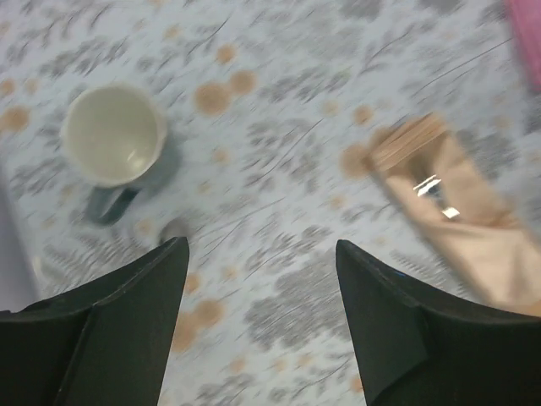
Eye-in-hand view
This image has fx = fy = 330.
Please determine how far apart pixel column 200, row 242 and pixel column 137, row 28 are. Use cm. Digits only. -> 26.2
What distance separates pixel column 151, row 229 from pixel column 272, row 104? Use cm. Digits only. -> 20.0
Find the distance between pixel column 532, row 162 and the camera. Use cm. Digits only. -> 39.5
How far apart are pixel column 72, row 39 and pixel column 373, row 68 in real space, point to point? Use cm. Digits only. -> 35.7
